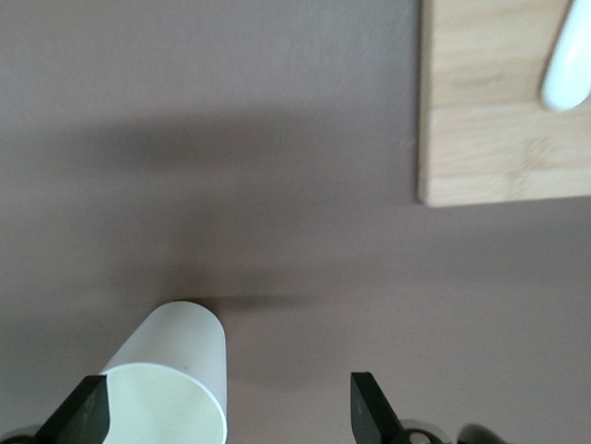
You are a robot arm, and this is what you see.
[request] How far must you still advance to be level with the cup? A rough figure will do.
[reply] Close to 7 centimetres.
[request] lateral offset of the cup from the gripper fingers? A rough figure will do.
[reply] It comes to 4 centimetres left.
